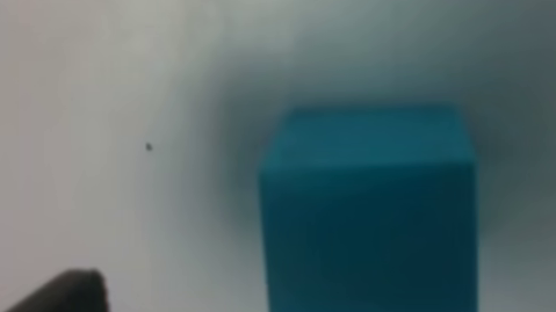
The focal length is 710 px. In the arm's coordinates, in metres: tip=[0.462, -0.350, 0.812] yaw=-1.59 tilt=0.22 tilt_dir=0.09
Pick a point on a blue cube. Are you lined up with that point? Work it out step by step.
Blue cube: at (370, 232)
Going straight down, the gripper lands at: (383, 277)
Error right in the picture ≈ -0.002 m
Error up in the picture ≈ 0.009 m
Picture right, in the arm's axes = (cos(yaw), sin(yaw)) = (cos(-1.59), sin(-1.59)) = (-0.019, -1.000)
Picture up, in the arm's axes = (-sin(yaw), cos(yaw)) = (1.000, -0.019)
Move = error right × picture right + error up × picture up = -0.002 × (-0.019, -1.000) + 0.009 × (1.000, -0.019) = (0.009, 0.002) m
Target = tip + move = (0.462, -0.350) + (0.009, 0.002) = (0.471, -0.348) m
Length of the move = √(0.009² + 0.002²) = 0.009 m
Lined up (within 0.02 m)? 0.009 < 0.02, so yes
